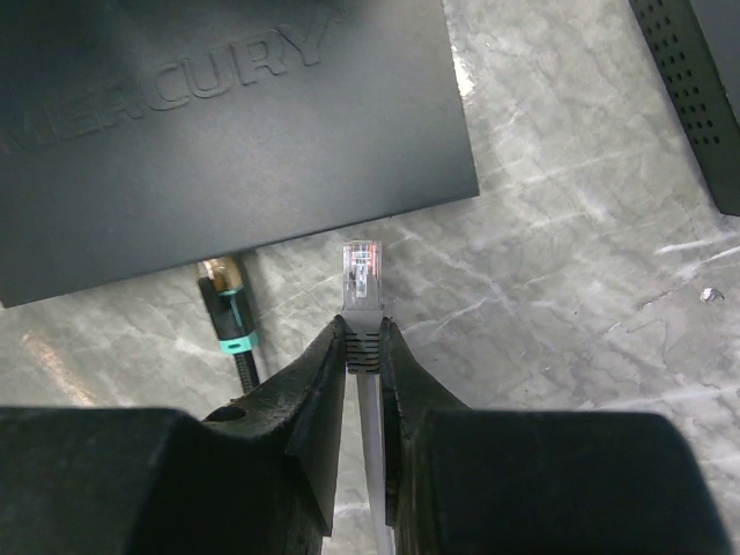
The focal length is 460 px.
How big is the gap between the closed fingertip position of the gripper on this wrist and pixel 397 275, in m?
0.023

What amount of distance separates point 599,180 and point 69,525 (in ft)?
0.502

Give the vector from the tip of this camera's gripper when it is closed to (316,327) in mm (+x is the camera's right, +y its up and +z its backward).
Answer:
(-18, -1, -17)

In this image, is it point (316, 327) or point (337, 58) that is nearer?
point (337, 58)

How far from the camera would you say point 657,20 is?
0.122 meters

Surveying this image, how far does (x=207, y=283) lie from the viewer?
0.148 meters

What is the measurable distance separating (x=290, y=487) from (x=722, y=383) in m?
0.162

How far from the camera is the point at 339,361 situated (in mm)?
119

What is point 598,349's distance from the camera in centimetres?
15.8

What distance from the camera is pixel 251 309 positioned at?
167 mm

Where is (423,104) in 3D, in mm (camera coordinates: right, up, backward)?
(12, 45, -120)

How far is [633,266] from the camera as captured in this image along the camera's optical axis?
14.9 centimetres

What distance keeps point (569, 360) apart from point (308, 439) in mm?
117

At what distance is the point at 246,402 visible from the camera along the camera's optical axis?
82 mm

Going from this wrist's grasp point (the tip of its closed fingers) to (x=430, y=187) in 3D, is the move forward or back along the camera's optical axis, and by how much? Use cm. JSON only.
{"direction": "back", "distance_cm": 2.4}

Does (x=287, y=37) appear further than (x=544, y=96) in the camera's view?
No

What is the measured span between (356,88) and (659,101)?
0.092 m

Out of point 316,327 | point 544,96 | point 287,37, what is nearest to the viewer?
point 287,37

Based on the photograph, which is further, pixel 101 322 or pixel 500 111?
pixel 101 322

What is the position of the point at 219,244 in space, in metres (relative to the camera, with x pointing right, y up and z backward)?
(-0.048, 0.009, -0.136)

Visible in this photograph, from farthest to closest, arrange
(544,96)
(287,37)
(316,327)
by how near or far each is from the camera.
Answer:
1. (316,327)
2. (544,96)
3. (287,37)

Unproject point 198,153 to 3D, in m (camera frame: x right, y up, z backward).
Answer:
(-0.052, 0.035, -0.130)

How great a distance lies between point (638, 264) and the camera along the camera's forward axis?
0.149 meters

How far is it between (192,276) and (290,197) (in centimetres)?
6.1

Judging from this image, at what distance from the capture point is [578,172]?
0.144m

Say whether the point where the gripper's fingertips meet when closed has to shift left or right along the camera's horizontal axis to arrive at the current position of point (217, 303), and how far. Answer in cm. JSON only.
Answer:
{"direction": "left", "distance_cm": 4.8}

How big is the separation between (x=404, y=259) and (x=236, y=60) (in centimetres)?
7.9
